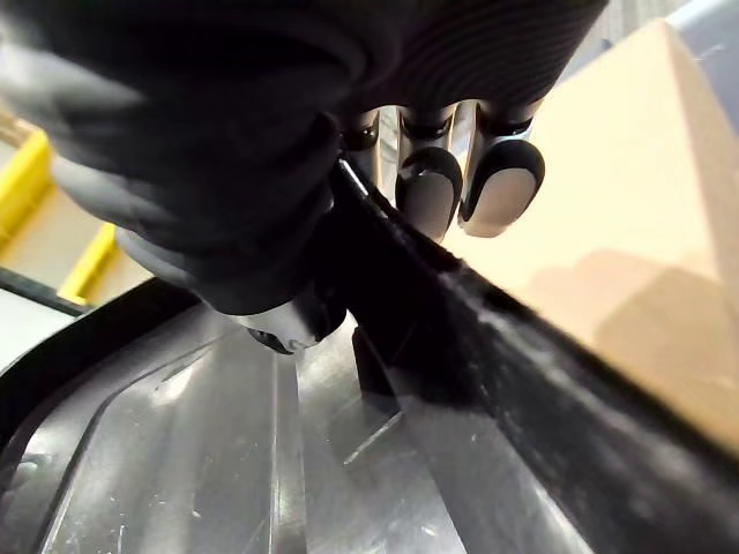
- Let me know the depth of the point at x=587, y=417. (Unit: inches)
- Looks like 1.8 in.
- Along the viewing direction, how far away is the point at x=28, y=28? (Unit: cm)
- Roughly 3.7 cm.
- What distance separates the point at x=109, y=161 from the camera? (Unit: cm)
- The depth is 4.7 cm.
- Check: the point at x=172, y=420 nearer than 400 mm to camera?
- Yep.
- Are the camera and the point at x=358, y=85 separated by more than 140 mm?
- Nope.
